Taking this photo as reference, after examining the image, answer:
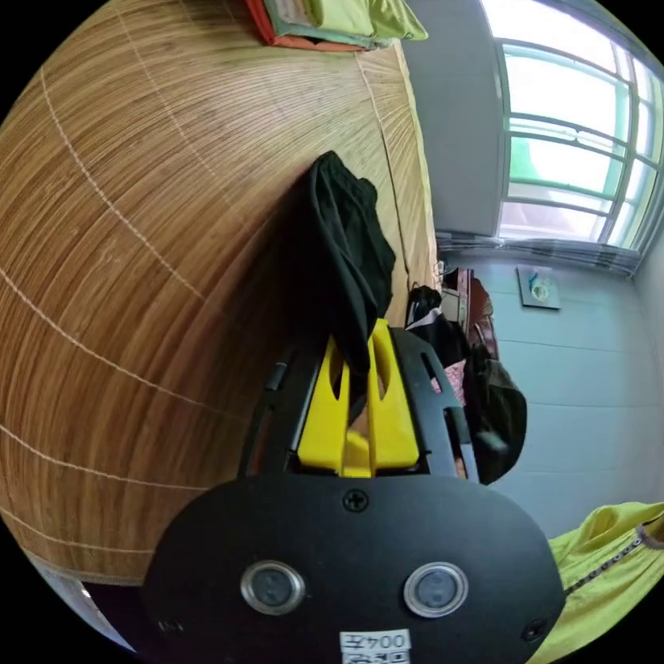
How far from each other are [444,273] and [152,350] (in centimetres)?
237.1

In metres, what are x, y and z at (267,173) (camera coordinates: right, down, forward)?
(-0.062, -0.143, 0.174)

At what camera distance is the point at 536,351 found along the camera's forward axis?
1.509 metres

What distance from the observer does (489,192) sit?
1544 mm

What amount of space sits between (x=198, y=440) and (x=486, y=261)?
9.273 feet

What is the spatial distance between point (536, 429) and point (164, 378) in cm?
209.7

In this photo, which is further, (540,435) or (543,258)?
(543,258)

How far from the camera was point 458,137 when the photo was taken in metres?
1.243

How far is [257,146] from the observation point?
0.155 metres

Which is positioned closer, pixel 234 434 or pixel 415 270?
pixel 234 434

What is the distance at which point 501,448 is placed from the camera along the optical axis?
1.977 feet

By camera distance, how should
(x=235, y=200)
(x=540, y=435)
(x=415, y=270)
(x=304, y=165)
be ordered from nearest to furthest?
(x=235, y=200)
(x=304, y=165)
(x=415, y=270)
(x=540, y=435)

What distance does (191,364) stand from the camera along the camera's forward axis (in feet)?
0.469

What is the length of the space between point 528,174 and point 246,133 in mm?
2549

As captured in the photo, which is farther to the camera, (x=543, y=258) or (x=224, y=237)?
(x=543, y=258)

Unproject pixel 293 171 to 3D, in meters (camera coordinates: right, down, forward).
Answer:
(-0.044, -0.164, 0.200)

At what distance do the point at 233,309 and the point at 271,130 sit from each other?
0.569ft

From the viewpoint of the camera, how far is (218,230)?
14.7cm

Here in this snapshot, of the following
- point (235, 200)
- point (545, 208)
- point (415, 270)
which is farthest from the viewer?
point (545, 208)

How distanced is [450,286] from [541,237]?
1248 mm

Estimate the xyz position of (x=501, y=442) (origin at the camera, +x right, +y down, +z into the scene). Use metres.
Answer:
(0.591, 0.403, 0.611)

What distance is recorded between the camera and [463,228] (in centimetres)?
200.1

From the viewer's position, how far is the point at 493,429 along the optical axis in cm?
63.3
